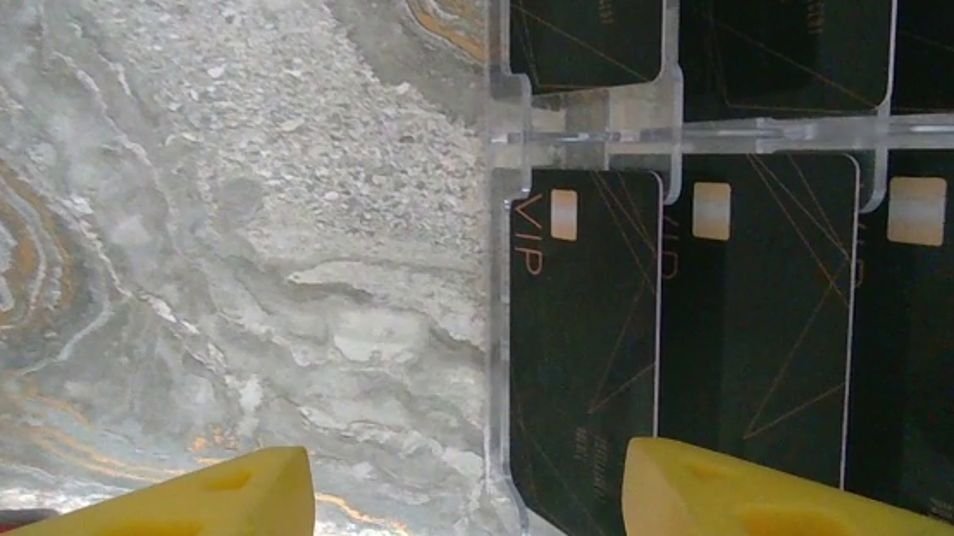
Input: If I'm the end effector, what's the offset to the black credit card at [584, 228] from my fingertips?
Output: Right by 2.6 centimeters, up by 0.8 centimeters and forward by 6.1 centimeters
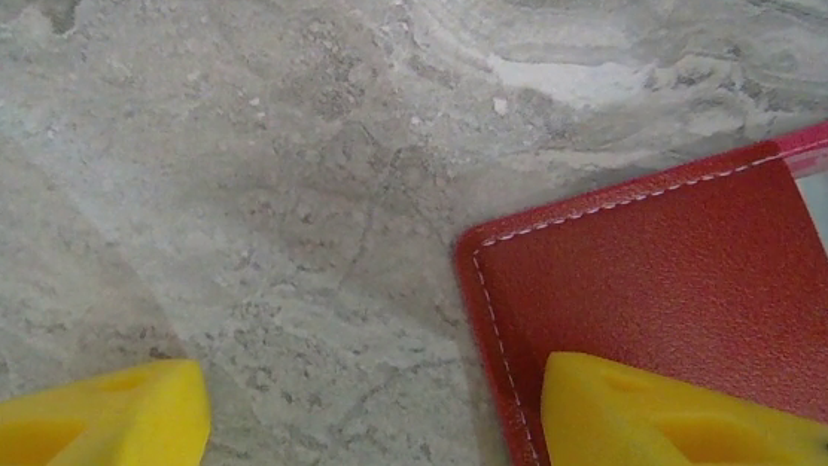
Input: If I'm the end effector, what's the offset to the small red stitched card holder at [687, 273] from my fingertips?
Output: Right by 5.4 centimeters, up by 1.3 centimeters and forward by 1.3 centimeters
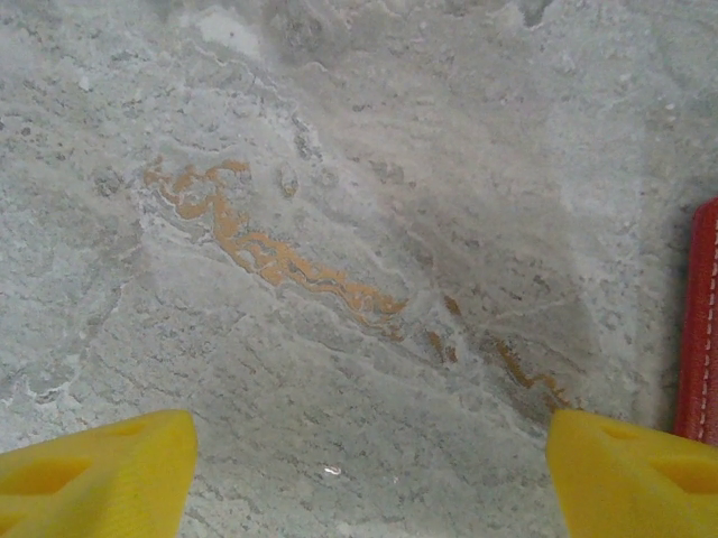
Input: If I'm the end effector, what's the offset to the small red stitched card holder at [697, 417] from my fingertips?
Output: Right by 6.5 centimeters, up by 0.8 centimeters and back by 0.3 centimeters
